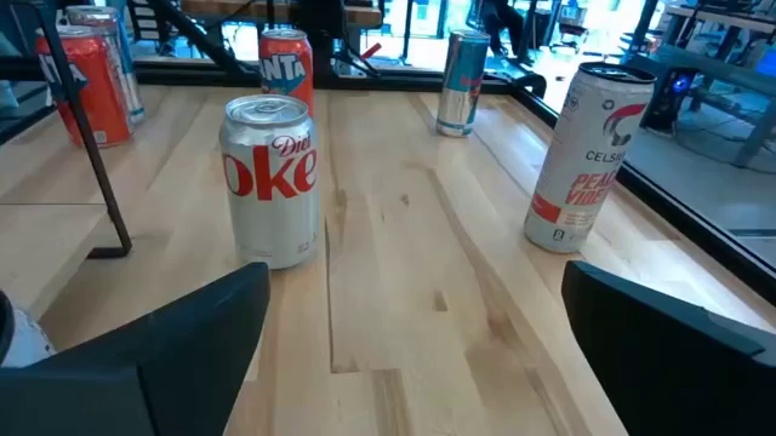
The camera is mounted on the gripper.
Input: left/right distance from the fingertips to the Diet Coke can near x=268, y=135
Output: Close to 8.4 cm to the left.
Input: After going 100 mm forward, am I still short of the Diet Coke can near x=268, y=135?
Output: Yes
